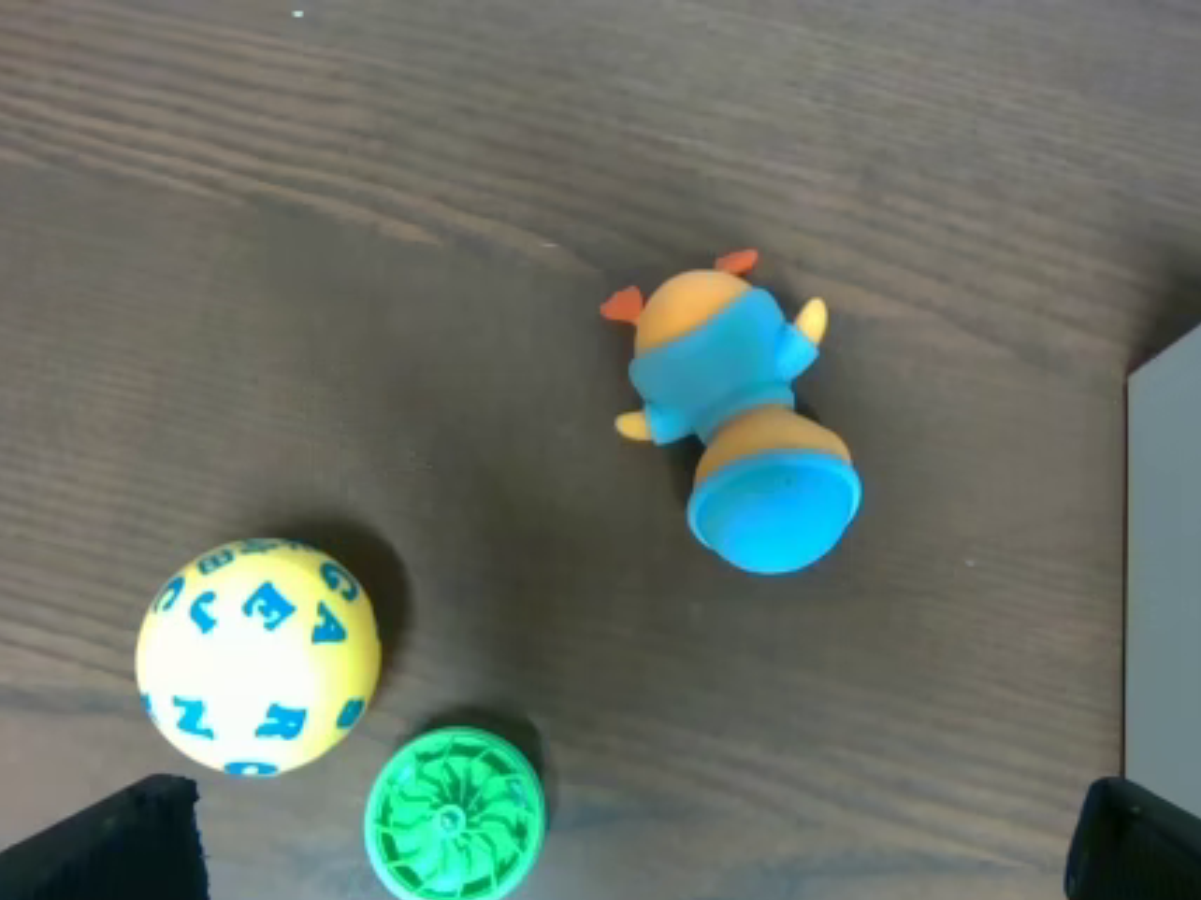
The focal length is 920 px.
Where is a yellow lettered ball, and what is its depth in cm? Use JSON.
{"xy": [259, 640], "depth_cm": 23.5}
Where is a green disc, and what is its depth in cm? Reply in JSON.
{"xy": [453, 825], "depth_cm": 25.9}
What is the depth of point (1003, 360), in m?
0.35
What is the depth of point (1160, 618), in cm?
29.8
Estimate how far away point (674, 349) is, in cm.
29.0
